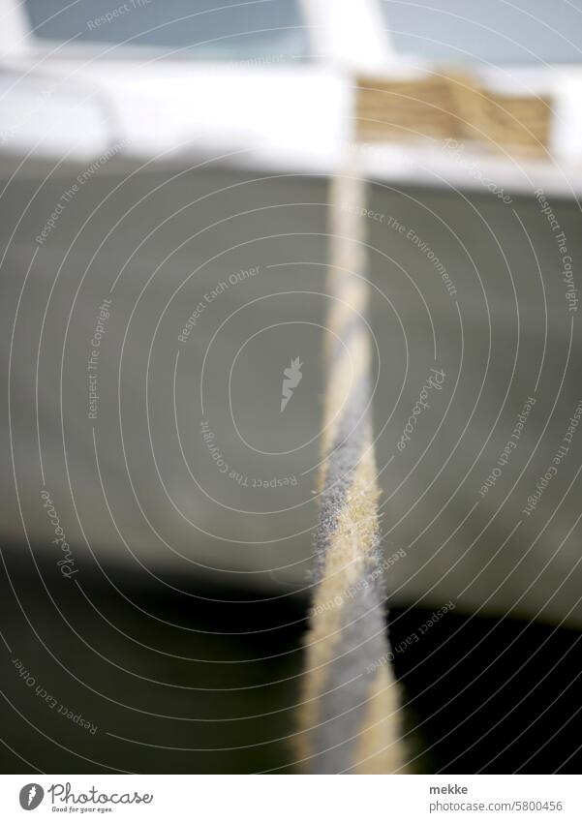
1. How far does the taut rope at x=350, y=539 lie from the point of view of this shot in cm? Answer in JSON.
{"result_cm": 91.3}
